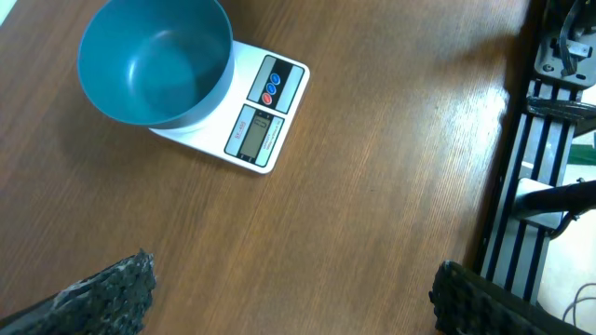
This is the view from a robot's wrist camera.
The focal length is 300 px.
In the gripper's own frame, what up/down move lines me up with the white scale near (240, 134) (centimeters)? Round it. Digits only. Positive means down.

6

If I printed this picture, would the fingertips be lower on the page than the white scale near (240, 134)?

yes

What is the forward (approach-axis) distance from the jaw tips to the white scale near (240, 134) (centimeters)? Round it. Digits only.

28

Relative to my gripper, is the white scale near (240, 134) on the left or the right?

left

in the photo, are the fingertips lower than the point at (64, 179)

yes

